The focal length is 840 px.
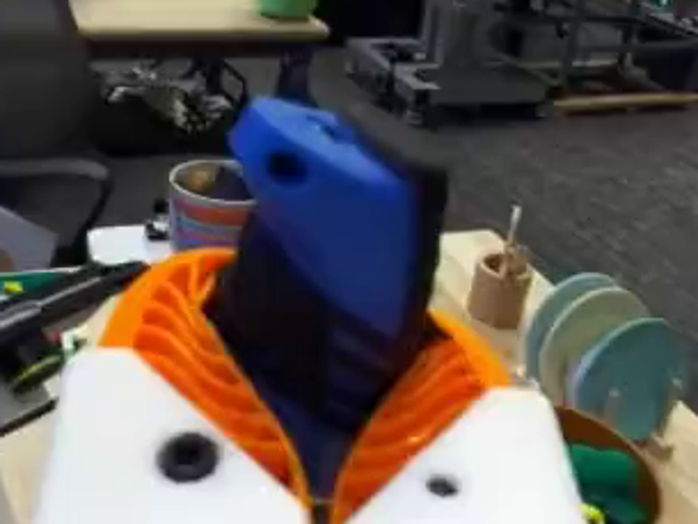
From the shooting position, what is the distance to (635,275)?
3036mm

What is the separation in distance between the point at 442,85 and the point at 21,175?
316.3cm

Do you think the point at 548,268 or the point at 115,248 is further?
the point at 548,268

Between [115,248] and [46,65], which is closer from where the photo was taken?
[115,248]

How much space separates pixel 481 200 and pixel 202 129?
1175 mm

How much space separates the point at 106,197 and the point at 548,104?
11.485ft

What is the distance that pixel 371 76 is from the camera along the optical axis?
15.169ft

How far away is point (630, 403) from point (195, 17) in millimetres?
1757

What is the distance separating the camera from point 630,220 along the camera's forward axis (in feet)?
11.354

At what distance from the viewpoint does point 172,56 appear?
2083mm

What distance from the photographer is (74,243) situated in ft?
4.379

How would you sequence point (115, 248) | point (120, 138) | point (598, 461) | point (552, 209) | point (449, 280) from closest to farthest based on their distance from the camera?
point (598, 461) → point (449, 280) → point (115, 248) → point (120, 138) → point (552, 209)

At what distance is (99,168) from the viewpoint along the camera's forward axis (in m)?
1.482

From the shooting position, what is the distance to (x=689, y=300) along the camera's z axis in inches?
114.56

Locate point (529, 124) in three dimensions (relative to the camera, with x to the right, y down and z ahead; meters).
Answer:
(0.933, -0.715, 4.374)

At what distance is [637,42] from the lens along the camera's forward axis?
4915 millimetres

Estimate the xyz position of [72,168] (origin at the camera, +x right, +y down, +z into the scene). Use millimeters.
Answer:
(-497, -168, 1473)
